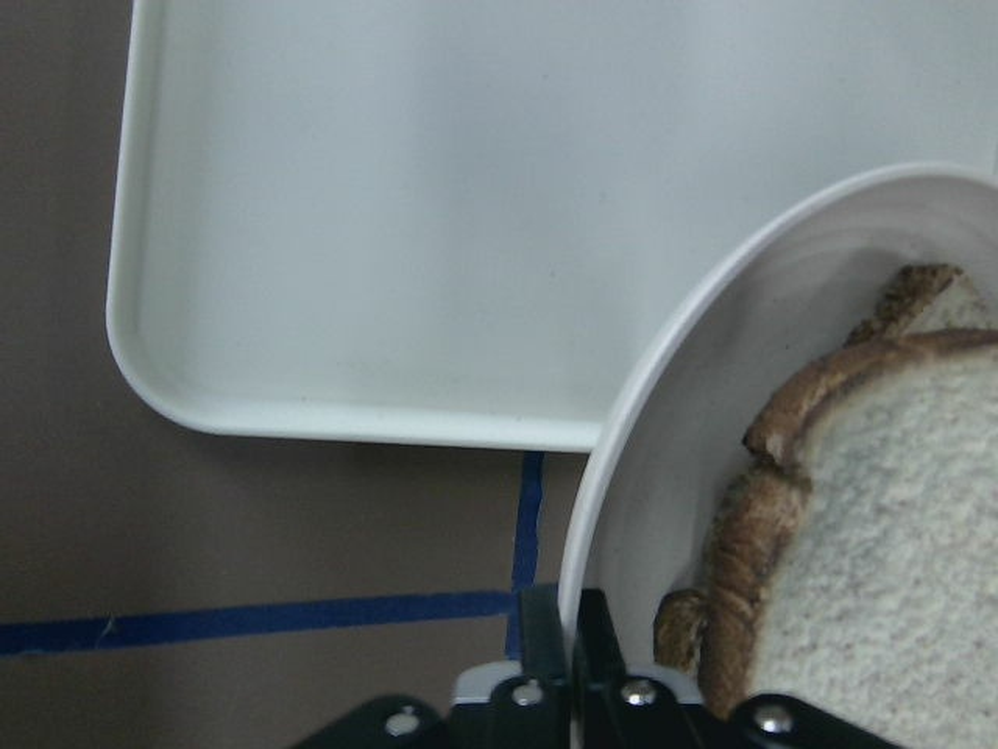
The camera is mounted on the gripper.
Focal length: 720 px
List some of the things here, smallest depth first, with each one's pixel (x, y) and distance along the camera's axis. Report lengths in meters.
1. bread slice: [855, 570]; 0.164 m
2. bread slice: [680, 621]; 0.173 m
3. bread slice: [931, 297]; 0.180 m
4. white tray: [401, 220]; 0.242 m

